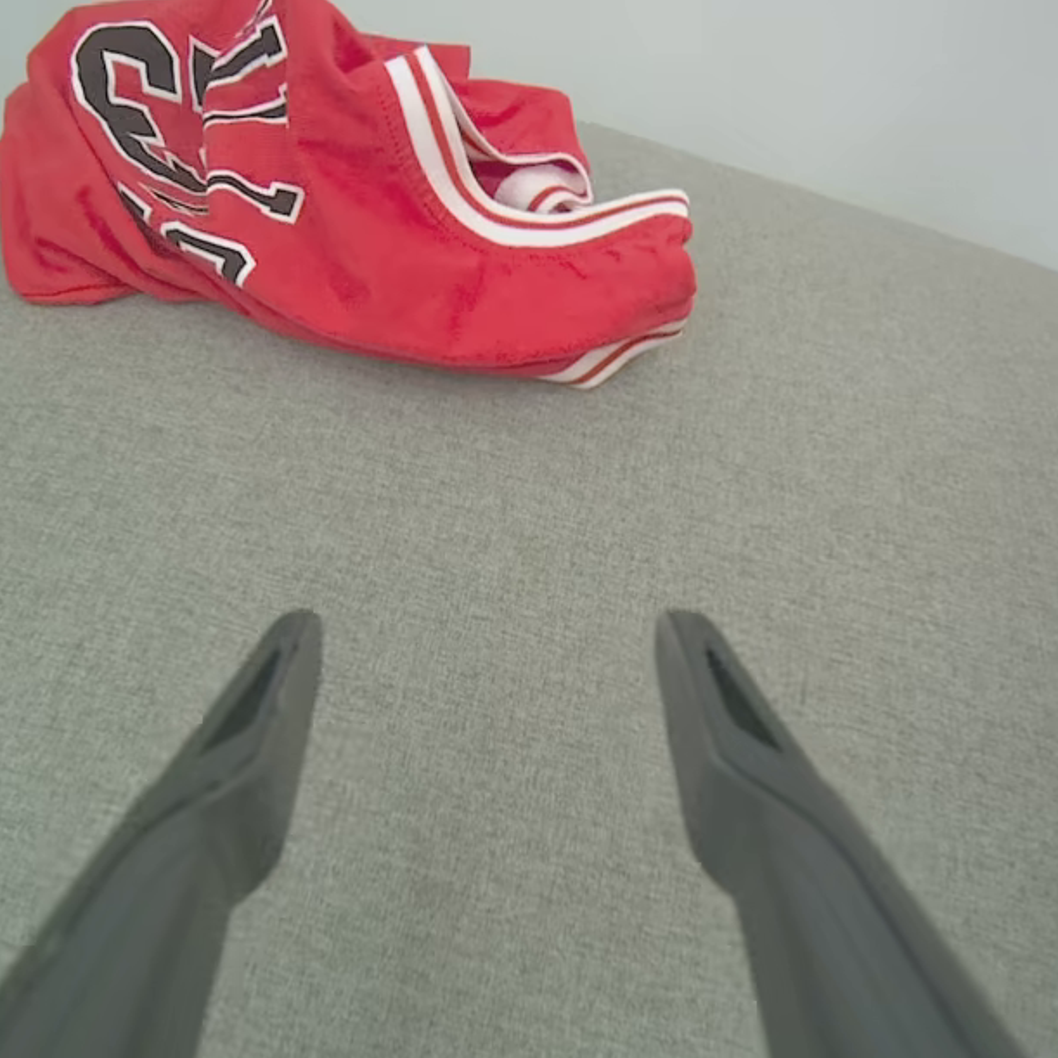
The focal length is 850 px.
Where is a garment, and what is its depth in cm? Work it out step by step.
Pixel: (267, 161)
Edge pixels: (305, 338), (355, 30)
Span in pixels = sqrt((355 - 305)^2 + (338 - 30)^2) = 312 px
Physical span: about 9.0 cm
Distance from the camera = focal length * physical span / span in pixels = 850 * 9.0 / 312 = 24.5 cm
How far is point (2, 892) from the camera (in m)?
0.18
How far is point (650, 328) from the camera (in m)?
0.26
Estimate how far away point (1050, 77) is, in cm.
50.1
